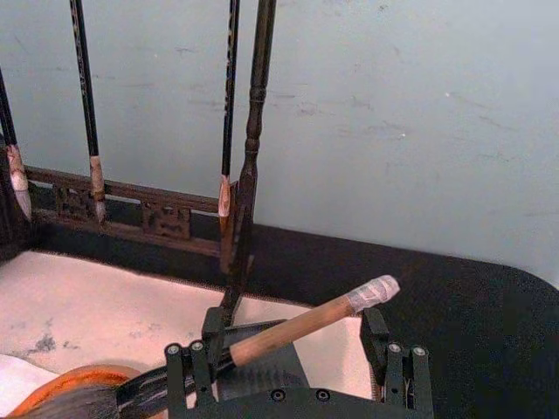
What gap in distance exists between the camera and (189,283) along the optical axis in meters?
0.36

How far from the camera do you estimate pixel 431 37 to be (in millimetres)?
367

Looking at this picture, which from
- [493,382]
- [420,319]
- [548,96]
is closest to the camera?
[493,382]

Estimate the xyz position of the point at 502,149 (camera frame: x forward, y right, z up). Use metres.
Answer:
(0.406, 0.268, 0.072)

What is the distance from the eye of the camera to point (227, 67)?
249 millimetres

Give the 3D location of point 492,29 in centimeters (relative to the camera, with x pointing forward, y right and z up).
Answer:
(35.6, 22.4, 18.9)

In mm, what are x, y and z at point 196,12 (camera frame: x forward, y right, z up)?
(392, -93, 227)

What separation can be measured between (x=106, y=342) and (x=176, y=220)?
0.12 metres

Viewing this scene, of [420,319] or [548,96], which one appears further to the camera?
[548,96]

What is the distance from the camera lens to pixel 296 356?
23.6 cm

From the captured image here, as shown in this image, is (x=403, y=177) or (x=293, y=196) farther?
(x=293, y=196)

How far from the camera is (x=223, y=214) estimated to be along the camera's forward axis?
0.980 feet

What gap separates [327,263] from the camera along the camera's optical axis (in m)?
0.42

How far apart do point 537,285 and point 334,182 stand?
28.2cm

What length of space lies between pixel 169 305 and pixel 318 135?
262 mm

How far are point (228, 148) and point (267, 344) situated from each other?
151mm

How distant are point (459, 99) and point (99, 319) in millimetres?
441

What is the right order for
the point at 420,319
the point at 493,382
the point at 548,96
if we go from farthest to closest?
the point at 548,96 → the point at 420,319 → the point at 493,382

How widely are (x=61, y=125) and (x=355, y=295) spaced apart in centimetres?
48.1

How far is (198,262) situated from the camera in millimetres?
393

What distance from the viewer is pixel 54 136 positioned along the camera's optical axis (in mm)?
496

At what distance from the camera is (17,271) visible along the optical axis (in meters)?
0.35

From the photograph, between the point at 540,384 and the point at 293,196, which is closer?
the point at 540,384
